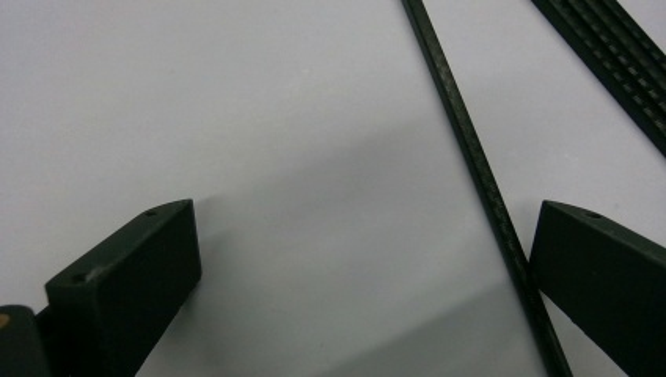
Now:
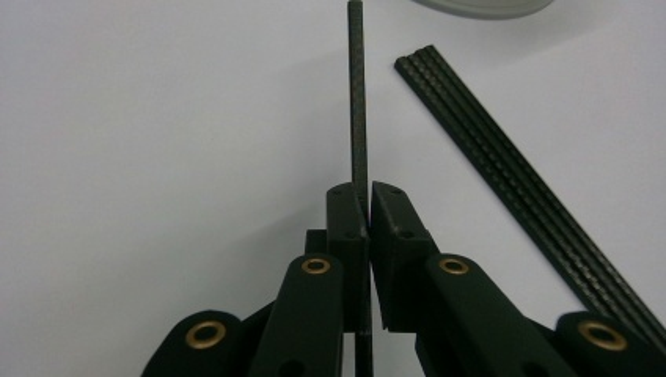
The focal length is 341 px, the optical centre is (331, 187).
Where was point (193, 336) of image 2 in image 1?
on the gripper
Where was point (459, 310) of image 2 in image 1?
on the gripper
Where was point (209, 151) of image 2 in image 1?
out of view
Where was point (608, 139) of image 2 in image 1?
out of view
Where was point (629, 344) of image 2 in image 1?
on the gripper
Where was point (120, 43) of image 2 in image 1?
out of view
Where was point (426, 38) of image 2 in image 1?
out of view
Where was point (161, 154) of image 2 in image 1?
out of view
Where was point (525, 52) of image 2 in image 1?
out of view
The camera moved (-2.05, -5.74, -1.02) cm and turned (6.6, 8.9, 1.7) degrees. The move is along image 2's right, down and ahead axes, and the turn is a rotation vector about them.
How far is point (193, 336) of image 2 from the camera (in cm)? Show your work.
Same point in image 1: it moves with the camera, so can't triangulate
Depth ≈ 5.6 cm
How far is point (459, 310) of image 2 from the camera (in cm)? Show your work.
Same point in image 1: it moves with the camera, so can't triangulate
Depth ≈ 5.8 cm
